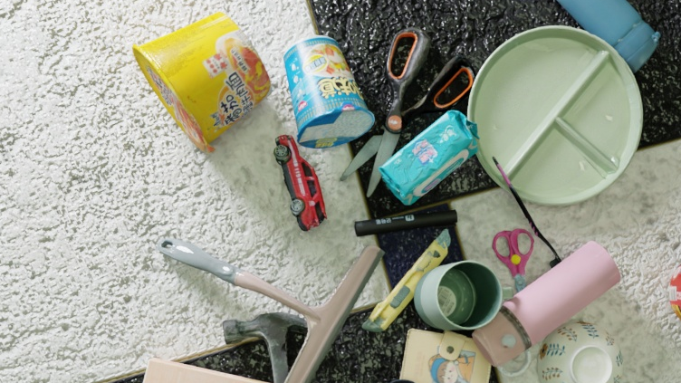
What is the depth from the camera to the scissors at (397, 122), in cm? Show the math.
Opposite edges: (429, 36), (340, 180)
Actual size parallel to the image plane ≈ 21.5 cm
Apparent size = sqrt((429 - 340)^2 + (180 - 36)^2) = 169 px
Focal length ≈ 830 px
Depth = focal length * actual size / apparent size = 830 * 21.5 / 169 = 105.6 cm
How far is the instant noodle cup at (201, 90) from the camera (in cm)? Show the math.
Opposite edges: (141, 44), (212, 151)
Actual size parallel to the image plane ≈ 15.0 cm
Apparent size = sqrt((212 - 141)^2 + (151 - 44)^2) = 128 px
Depth = focal length * actual size / apparent size = 830 * 15.0 / 128 = 97.3 cm
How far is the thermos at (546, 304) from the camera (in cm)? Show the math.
Opposite edges: (480, 352), (611, 257)
Actual size parallel to the image plane ≈ 20.6 cm
Apparent size = sqrt((611 - 480)^2 + (352 - 257)^2) = 162 px
Depth = focal length * actual size / apparent size = 830 * 20.6 / 162 = 105.5 cm
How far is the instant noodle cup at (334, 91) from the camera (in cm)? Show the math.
Opposite edges: (319, 35), (336, 146)
Actual size parallel to the image plane ≈ 13.6 cm
Apparent size = sqrt((336 - 319)^2 + (146 - 35)^2) = 112 px
Depth = focal length * actual size / apparent size = 830 * 13.6 / 112 = 100.8 cm
